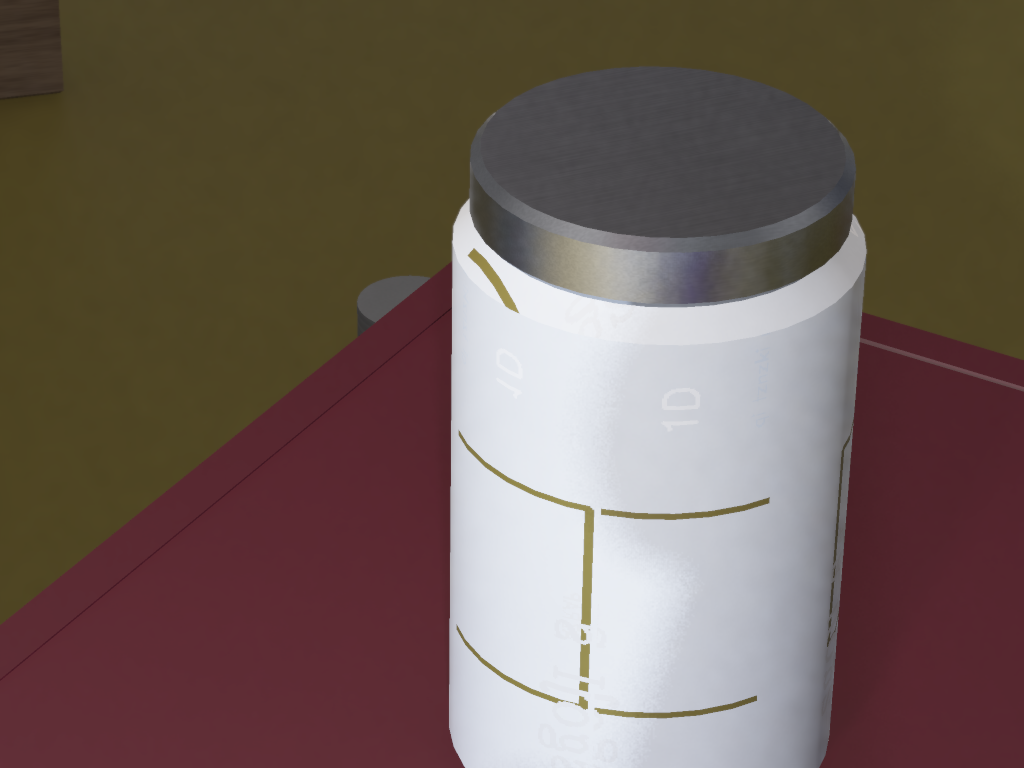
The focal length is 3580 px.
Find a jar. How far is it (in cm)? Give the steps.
Position in the image: (651, 425)
Opposite edges: (451, 416), (853, 419)
Span in the image = √((853 - 451)² + (419 - 416)²) = 402 px
True span ≈ 8.0 cm
Distance from the camera = focal length · true span / span in the image = 3580 · 8.0 / 402 = 71.2 cm
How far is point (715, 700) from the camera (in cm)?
71.4
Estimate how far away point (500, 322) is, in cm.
68.3
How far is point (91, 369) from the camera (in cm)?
307.2
